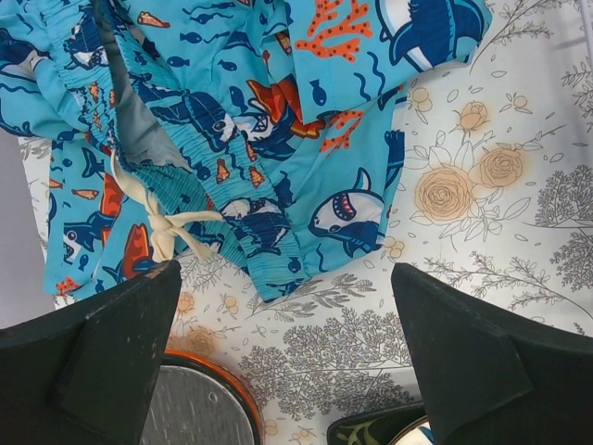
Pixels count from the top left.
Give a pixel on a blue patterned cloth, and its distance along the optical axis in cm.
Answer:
260,138, 23.8 cm
